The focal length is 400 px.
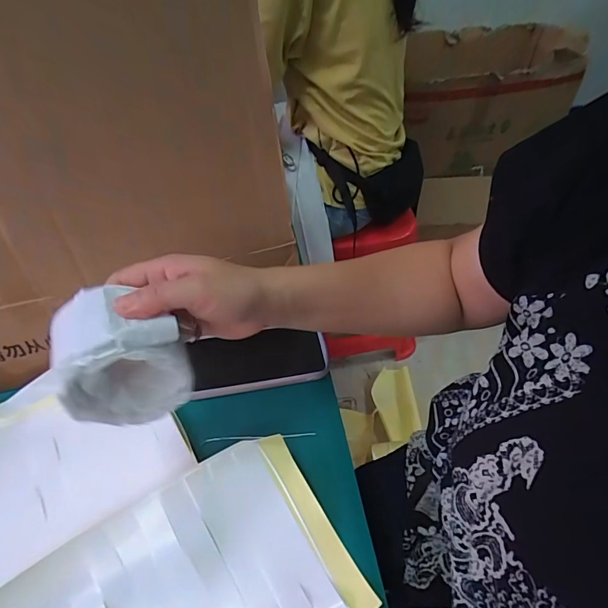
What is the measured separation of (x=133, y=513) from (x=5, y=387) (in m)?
0.265

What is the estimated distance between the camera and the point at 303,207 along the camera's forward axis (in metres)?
0.917

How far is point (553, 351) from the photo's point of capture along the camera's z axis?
214 mm

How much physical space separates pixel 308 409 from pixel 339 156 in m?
0.612

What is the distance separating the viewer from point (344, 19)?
2.216ft

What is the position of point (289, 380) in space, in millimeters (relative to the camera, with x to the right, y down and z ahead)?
(-16, 87, 447)

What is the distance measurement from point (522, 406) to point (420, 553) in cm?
26.3

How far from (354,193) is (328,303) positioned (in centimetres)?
62.2

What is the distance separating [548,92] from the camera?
3.942 ft

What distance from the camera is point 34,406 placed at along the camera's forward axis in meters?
0.426

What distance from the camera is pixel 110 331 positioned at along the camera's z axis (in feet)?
0.790

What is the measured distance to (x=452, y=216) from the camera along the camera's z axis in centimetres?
143.0

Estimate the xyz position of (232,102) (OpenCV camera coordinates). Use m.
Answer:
(-0.087, -0.243, 0.499)

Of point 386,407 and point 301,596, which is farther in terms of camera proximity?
point 386,407

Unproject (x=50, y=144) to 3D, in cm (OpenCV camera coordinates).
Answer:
(-22.7, -14.2, 36.2)

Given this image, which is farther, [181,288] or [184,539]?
[184,539]

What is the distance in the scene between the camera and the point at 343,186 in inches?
35.31

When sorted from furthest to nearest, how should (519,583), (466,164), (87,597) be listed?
(466,164) → (87,597) → (519,583)

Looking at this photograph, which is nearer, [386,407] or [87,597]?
[87,597]

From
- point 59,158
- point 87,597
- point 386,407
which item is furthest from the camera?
point 386,407

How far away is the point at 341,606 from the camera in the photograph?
0.307 metres

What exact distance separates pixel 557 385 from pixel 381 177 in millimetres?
791

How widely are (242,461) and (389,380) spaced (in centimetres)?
90.0
